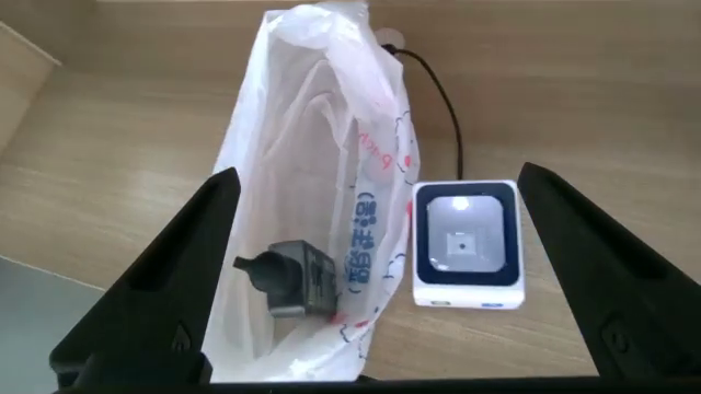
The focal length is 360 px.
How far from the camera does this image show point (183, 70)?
569mm

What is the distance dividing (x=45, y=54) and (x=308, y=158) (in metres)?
0.532

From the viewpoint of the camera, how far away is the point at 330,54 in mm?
378

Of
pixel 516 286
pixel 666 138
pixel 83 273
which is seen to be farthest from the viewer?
pixel 83 273

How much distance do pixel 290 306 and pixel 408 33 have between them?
39.5 centimetres

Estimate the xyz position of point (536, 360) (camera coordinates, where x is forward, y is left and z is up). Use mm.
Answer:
(325, -171, -151)

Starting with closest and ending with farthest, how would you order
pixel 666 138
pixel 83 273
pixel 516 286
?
pixel 516 286 < pixel 666 138 < pixel 83 273

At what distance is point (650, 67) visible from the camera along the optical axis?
15.99 inches

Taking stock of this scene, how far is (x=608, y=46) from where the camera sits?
1.401ft

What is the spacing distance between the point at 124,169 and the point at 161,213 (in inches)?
4.28

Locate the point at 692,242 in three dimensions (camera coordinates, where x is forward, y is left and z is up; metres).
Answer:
(0.334, -0.323, -0.044)

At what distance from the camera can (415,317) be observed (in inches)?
14.14

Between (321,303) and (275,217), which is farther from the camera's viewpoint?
(275,217)

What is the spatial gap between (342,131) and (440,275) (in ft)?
0.689

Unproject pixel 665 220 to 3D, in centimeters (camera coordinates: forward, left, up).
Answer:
(34.5, -30.7, -2.4)

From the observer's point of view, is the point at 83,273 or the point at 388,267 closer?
the point at 388,267

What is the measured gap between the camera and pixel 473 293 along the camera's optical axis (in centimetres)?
30.6

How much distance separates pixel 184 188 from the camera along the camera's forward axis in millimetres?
479

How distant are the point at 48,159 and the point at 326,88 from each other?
0.461 metres

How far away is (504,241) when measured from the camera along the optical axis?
31.4 centimetres

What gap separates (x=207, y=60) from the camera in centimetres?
56.7

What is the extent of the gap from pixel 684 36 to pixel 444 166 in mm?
318

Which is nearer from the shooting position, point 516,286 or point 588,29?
point 516,286
